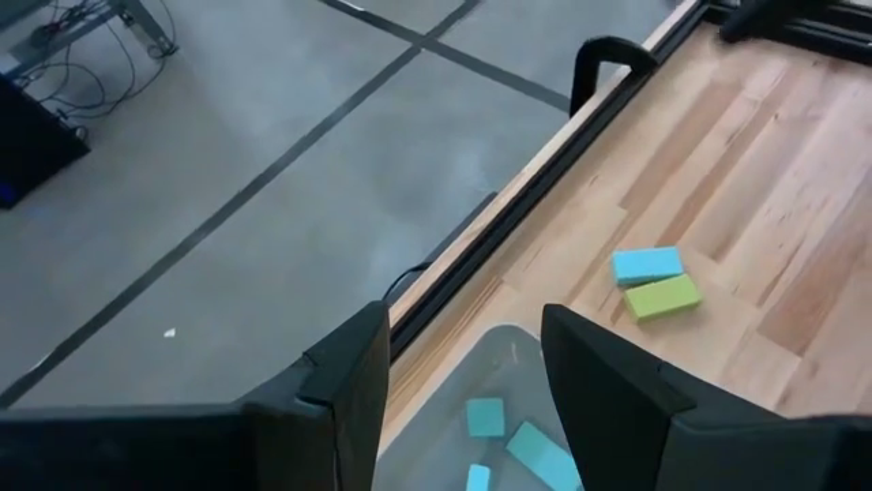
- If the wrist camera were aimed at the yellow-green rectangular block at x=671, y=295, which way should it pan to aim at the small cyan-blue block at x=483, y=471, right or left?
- left
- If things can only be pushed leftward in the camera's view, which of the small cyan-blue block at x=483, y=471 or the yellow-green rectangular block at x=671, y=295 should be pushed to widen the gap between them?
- the small cyan-blue block
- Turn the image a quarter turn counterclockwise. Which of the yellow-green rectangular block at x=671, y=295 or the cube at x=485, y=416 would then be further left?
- the yellow-green rectangular block
